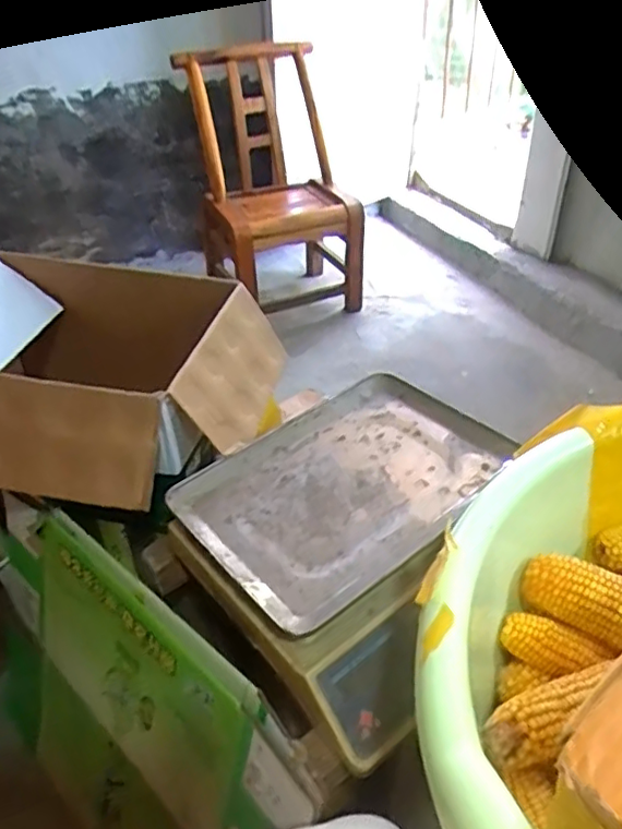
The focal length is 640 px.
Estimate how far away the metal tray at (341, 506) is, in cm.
68.1
